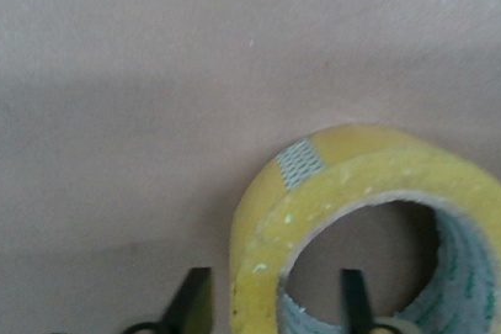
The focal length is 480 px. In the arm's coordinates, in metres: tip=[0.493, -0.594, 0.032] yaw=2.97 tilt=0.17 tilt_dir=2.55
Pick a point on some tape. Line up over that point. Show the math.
Tape: at (485, 289)
Spot straight below the gripper: (274, 314)
Gap right in the image: about 0.076 m
Gap up in the image: about 0.004 m
Image right, in the arm's axes = (cos(yaw), sin(yaw)) = (cos(2.97), sin(2.97)) = (-0.985, 0.171)
Image up, in the arm's axes = (-sin(yaw), cos(yaw)) = (-0.171, -0.985)
Move = gap right * image right + gap up * image up = 0.076 * (-0.985, 0.171) + 0.004 * (-0.171, -0.985) = (-0.076, 0.009) m
Goal = tip + move = (0.493, -0.594) + (-0.076, 0.009) = (0.417, -0.585) m
Length of the move = sqrt((-0.076)^2 + 0.009^2) = 0.077 m
Lined up before moving (within 0.02 m)? 0.077 >= 0.02, so no
